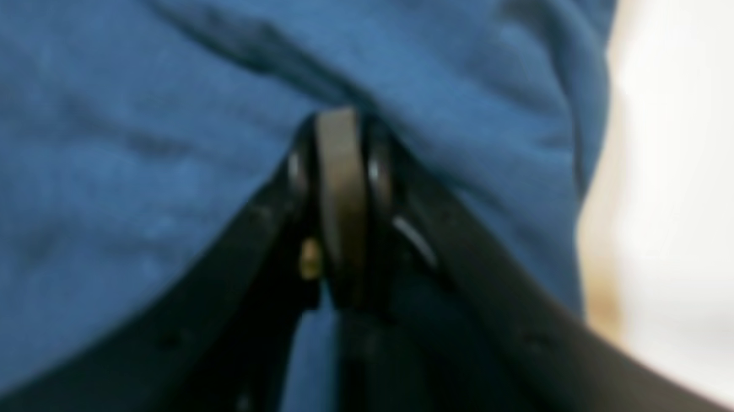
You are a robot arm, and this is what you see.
Estimate the distance between the camera and pixel (389, 156). Report lengths in mm. No need to be exact.
=> 96 mm
How far back from the lens is pixel (359, 180), in mm? No need to be exact.
=> 93 mm
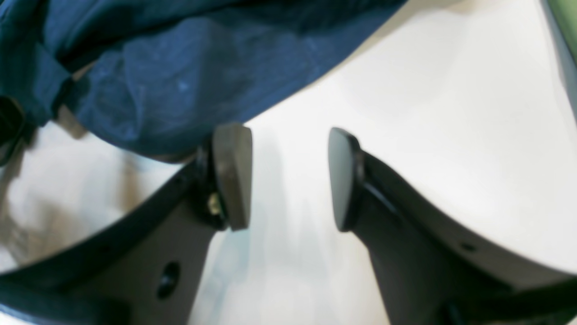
Estimate the distance between the camera and pixel (171, 91). Report lengths in mm. No need to be exact.
=> 165 mm
How far back from the lens is pixel (285, 76), in mm? No need to be exact.
=> 171 mm
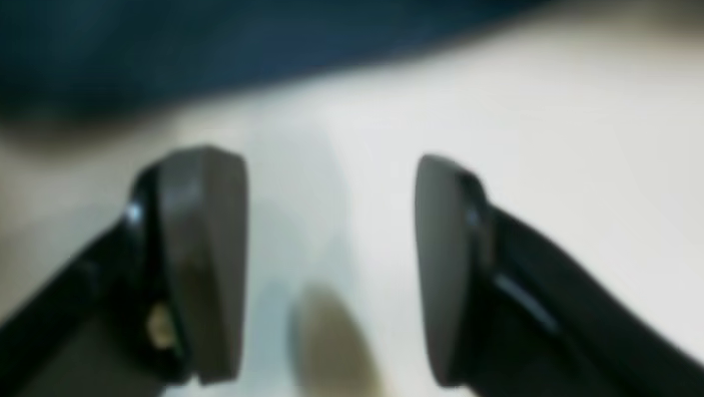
Estimate the distance between the camera and pixel (697, 114). Report lengths in mm. No need to be exact.
=> 137 mm
How far back from the lens is pixel (33, 319), in mm? No need to be exact.
=> 69 mm
